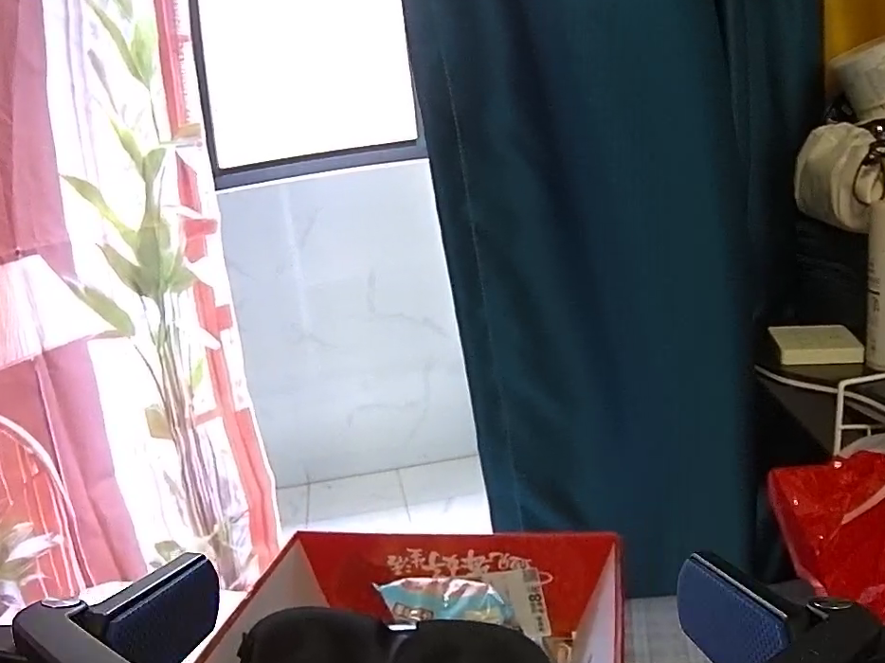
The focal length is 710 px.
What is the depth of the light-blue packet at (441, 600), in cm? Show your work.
True span ≈ 10.5 cm
Edge pixels: (382, 599), (506, 602)
Span in pixels = sqrt((506 - 382)^2 + (602 - 599)^2) = 124 px
Distance = focal length * true span / span in pixels = 710 * 10.5 / 124 = 60.1 cm
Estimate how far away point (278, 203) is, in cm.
213.6
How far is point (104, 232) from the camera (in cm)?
90.1
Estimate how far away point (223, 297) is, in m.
1.217
